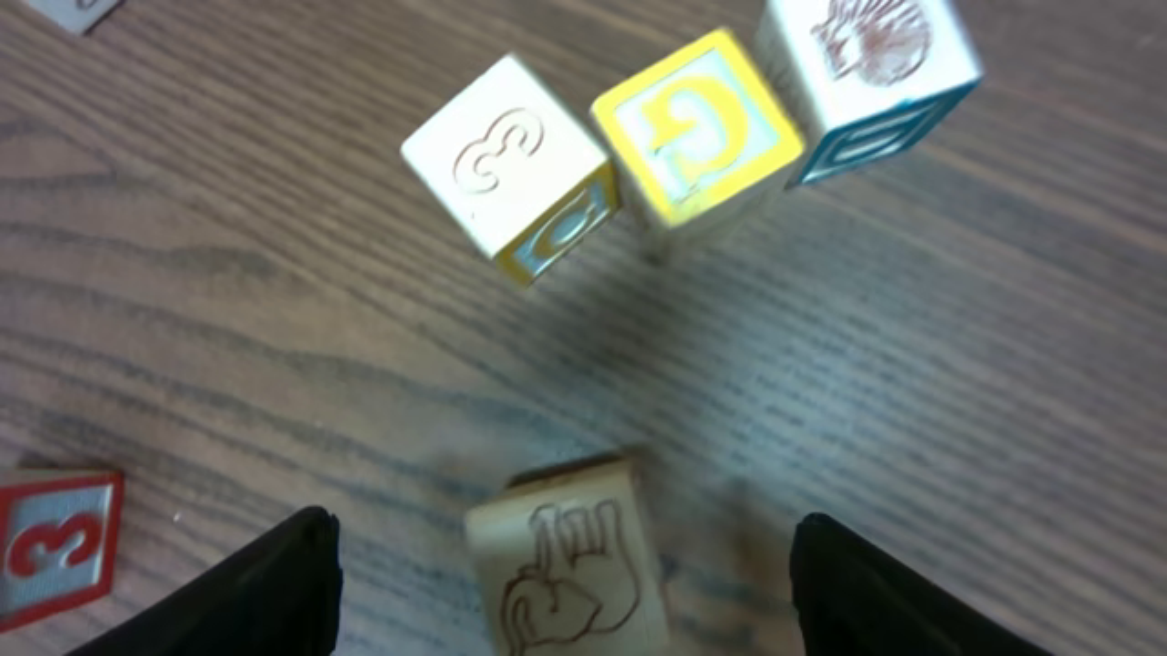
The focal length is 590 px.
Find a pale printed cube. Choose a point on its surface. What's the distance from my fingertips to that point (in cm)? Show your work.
Where the fingertips would meet: at (577, 542), depth ≈ 9.5 cm
Pale printed cube: at (504, 155), depth ≈ 11.1 cm
Ahead = object depth - fingertip depth = 11.1 - 9.5 = 1.6 cm
Right of the fingertips ≈ -1.4 cm
Down from the fingertips ≈ -6.7 cm
Distance = √(ahead² + right² + down²) = √(1.6² + (-1.4)² + (-6.7)²) = 7.0 cm
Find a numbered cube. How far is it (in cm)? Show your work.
Position in the image: (59, 503)
Edge pixels: (61, 472), (61, 609)
Span in the image = 609 - 472 = 137 px
Actual span ≈ 3.0 cm
Depth = focal length × actual span / span in the image = 590 × 3.0 / 137 = 12.9 cm
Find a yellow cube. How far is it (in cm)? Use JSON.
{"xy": [699, 130], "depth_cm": 10.7}
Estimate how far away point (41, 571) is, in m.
0.123
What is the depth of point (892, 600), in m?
0.067
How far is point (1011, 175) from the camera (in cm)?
13.0
